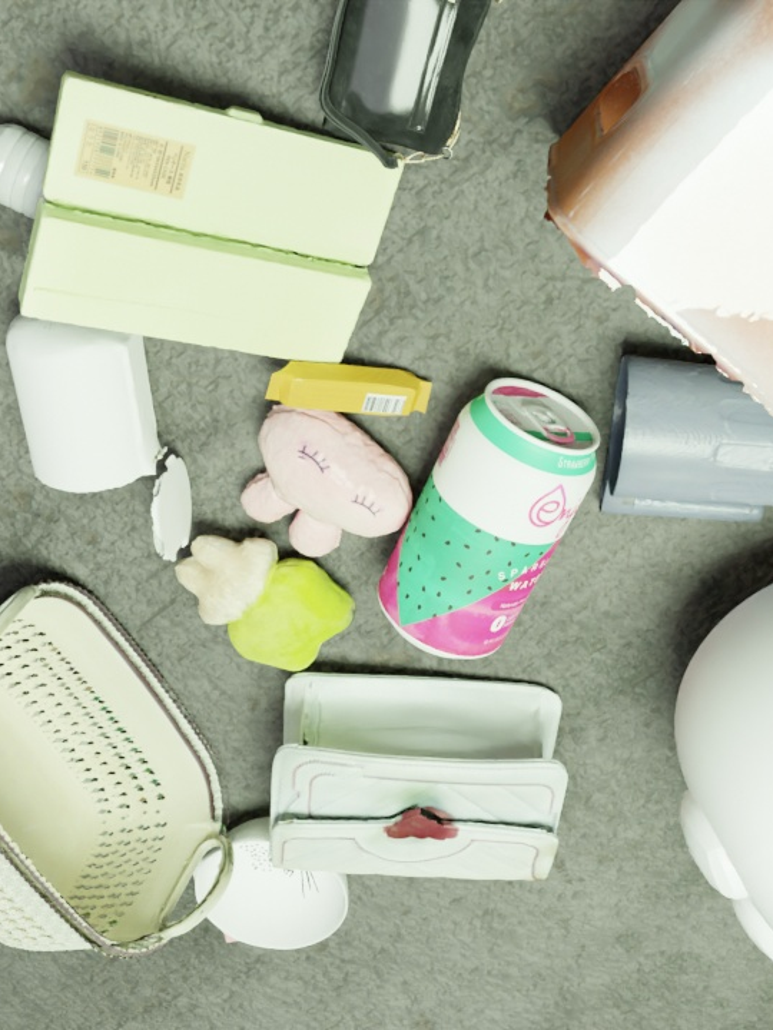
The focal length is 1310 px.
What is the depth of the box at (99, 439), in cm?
79.7
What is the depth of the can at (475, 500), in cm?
80.3
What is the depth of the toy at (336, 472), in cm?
82.3
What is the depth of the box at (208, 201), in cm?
71.7
